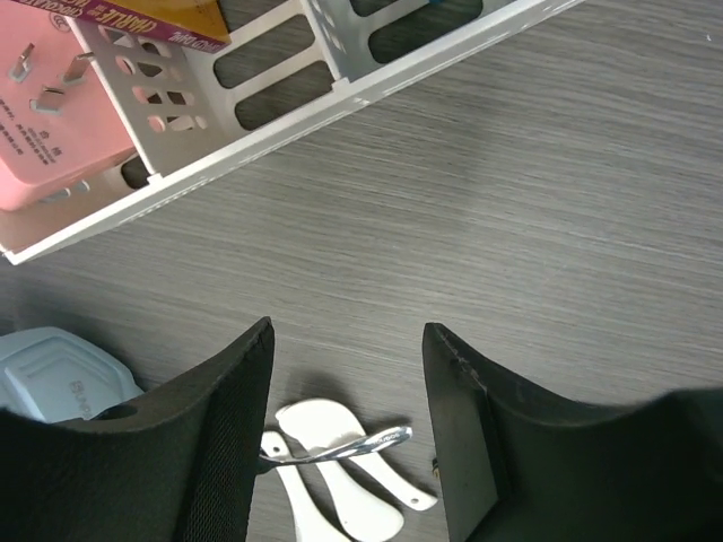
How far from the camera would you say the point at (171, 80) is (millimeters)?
The depth is 206 mm.
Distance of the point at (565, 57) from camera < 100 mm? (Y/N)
N
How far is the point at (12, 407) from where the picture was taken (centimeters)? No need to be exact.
Roughly 23 cm from the viewpoint.
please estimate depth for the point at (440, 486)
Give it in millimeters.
Approximately 318 mm.
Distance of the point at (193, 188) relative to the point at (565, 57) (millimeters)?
208 mm or so.
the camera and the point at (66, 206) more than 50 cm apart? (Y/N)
N
